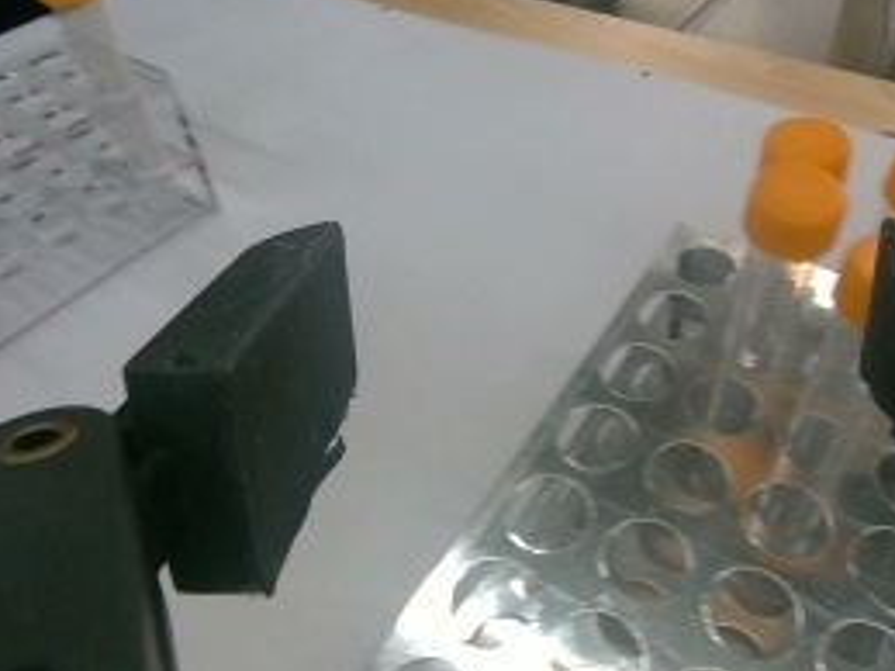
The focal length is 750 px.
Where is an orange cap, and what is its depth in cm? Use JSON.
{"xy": [796, 198], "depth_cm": 15.9}
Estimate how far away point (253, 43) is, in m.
0.489
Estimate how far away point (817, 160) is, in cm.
17.3
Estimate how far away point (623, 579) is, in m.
0.156
